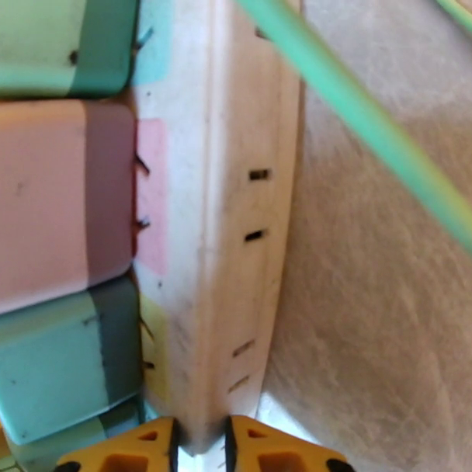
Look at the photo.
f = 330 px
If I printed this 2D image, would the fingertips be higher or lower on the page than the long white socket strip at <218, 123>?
Lower
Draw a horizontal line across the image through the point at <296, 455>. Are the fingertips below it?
No
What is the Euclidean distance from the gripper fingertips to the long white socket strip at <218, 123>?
About 8.0 cm
